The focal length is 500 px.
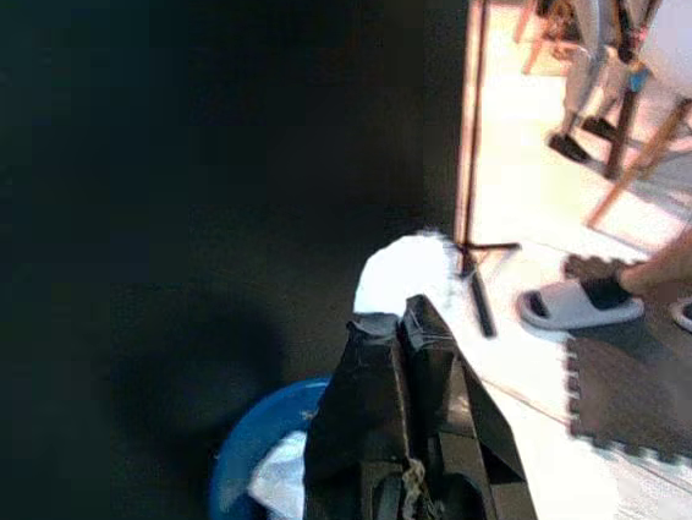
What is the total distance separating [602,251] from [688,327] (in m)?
0.295

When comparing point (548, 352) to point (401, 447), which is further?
point (548, 352)

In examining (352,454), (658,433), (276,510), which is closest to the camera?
(352,454)

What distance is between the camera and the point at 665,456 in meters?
0.825

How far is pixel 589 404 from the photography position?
35.69 inches

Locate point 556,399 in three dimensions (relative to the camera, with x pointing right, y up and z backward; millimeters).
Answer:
(394, -261, -928)

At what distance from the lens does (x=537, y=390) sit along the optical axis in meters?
0.945

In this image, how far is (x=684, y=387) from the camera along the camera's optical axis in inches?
36.23

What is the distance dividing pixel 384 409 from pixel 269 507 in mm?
698

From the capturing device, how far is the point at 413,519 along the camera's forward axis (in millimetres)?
61

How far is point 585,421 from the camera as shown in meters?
0.880

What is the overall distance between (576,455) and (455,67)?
2.235 feet

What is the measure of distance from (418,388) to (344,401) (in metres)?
0.012

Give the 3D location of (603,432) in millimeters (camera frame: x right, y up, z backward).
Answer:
(447, -300, -861)

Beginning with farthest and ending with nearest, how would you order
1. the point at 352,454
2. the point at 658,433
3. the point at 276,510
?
the point at 658,433, the point at 276,510, the point at 352,454

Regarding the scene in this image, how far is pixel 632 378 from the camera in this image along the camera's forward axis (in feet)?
3.088

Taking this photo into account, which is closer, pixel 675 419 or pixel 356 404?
pixel 356 404

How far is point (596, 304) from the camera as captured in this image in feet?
3.325

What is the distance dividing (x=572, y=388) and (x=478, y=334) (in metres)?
0.209

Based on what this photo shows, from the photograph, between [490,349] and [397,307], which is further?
[490,349]

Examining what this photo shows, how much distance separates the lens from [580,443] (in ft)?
2.819

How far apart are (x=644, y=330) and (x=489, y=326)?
316mm

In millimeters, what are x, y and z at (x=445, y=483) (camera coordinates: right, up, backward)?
(13, -28, -63)
